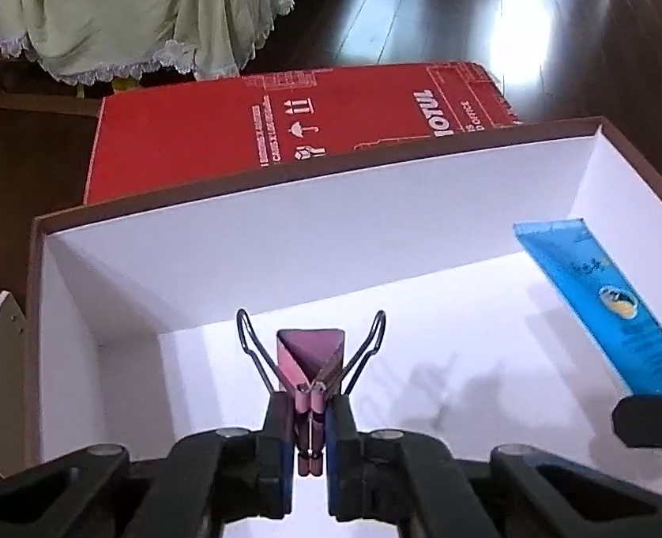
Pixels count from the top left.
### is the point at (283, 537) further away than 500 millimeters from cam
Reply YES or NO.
NO.

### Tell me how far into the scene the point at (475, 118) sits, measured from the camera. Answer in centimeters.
~53.6 centimeters.

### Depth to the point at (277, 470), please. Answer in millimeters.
~100 millimeters.

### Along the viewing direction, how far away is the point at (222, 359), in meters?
~0.357 meters.

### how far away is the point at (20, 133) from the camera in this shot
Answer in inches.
~63.4 inches.

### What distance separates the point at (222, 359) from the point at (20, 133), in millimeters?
~1610 millimeters.

